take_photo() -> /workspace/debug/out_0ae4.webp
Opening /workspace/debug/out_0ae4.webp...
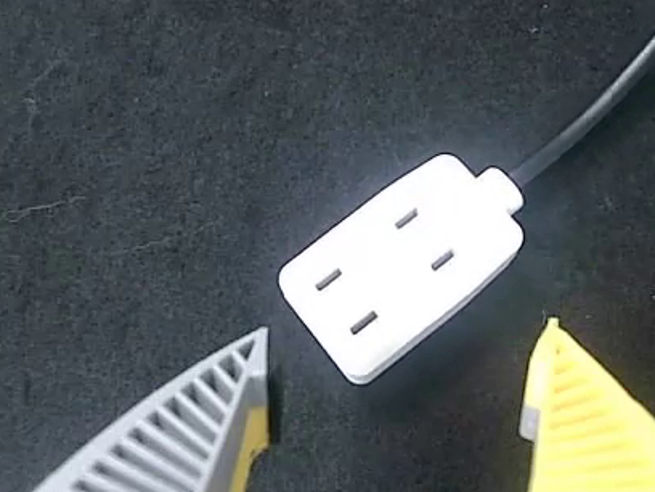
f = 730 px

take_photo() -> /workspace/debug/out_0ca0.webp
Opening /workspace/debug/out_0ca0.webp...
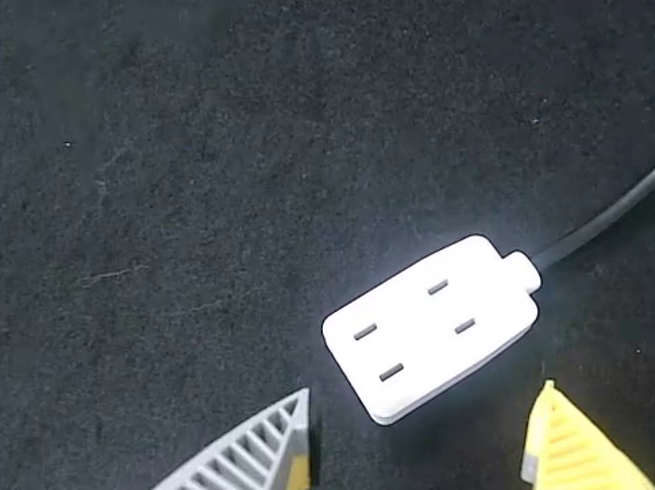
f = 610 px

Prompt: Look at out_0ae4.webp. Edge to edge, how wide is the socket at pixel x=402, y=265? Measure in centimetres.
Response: 3.0cm

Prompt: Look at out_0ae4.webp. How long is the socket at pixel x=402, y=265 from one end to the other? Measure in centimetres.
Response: 5.5cm

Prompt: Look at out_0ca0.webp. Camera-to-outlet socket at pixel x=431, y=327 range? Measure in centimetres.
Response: 15.1cm

